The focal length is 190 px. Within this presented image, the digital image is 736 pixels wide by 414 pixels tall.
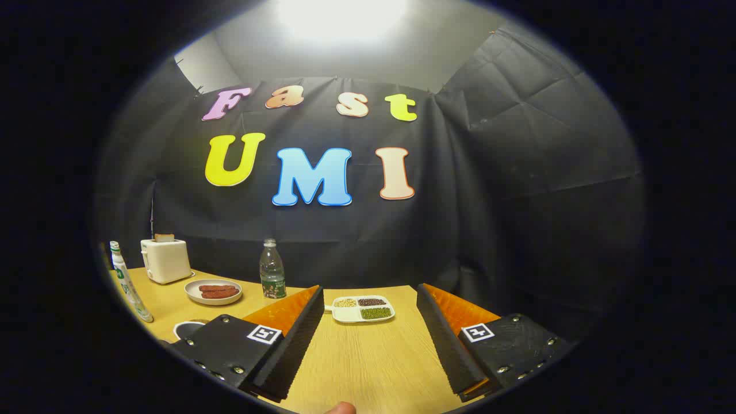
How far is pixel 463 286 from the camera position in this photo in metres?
0.718

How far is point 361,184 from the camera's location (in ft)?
2.642

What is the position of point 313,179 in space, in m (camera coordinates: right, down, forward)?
(-0.255, -0.166, 0.751)

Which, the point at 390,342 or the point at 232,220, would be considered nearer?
the point at 390,342

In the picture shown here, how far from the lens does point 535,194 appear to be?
1.548ft

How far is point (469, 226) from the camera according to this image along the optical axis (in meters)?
0.746

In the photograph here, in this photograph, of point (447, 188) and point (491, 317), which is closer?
point (491, 317)

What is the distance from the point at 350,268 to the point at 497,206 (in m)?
0.659

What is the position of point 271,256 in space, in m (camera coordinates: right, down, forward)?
(-0.245, 0.115, 0.395)

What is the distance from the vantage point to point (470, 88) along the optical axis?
0.695m

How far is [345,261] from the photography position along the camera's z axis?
736 millimetres

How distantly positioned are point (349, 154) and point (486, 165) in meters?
0.608

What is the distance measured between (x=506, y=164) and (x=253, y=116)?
3.951 feet

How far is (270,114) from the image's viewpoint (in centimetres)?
73.1

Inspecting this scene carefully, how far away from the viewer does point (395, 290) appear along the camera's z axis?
503 millimetres

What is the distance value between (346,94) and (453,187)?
83.2 cm
